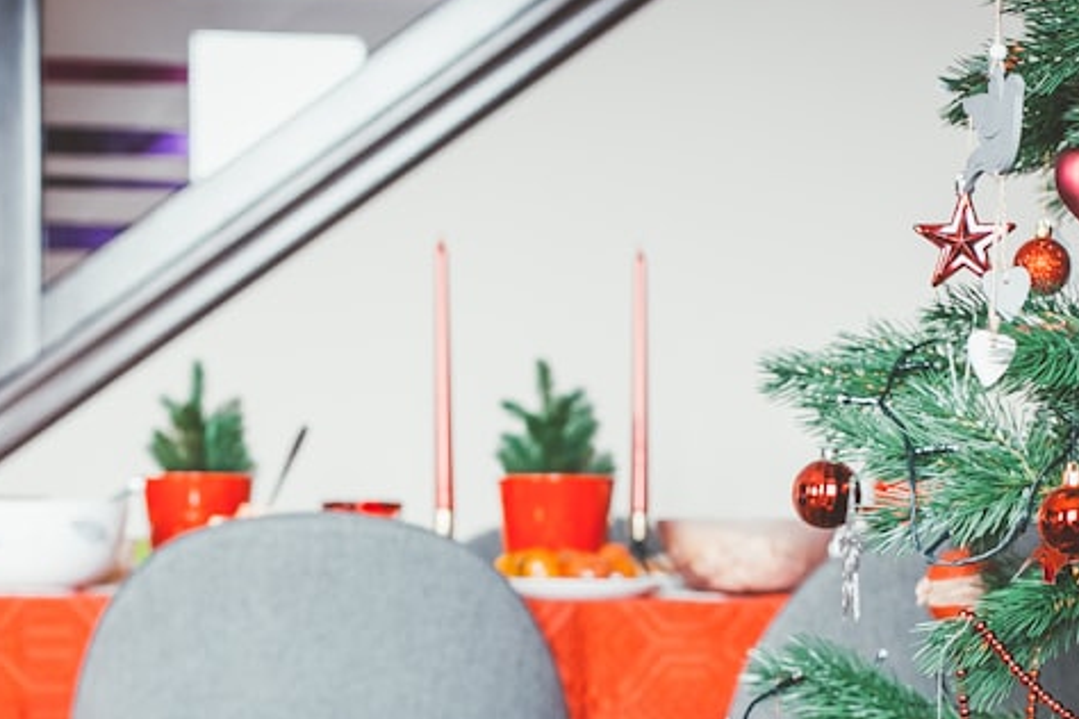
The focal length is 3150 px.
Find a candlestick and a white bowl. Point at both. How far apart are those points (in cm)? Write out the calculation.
Candlestick: at (442, 390), depth ≈ 343.8 cm
White bowl: at (26, 540), depth ≈ 323.5 cm
Difference across the image ≈ 45.0 cm
Depth difference = 343.8 - 323.5 = 20.3 cm
Straight-line distance = sqrt(difference across the image^2 + depth difference^2) = sqrt(45.0^2 + 20.3^2) = 49.4 cm
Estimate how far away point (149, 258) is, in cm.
418.0
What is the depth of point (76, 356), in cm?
414.5
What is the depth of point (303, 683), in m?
2.892
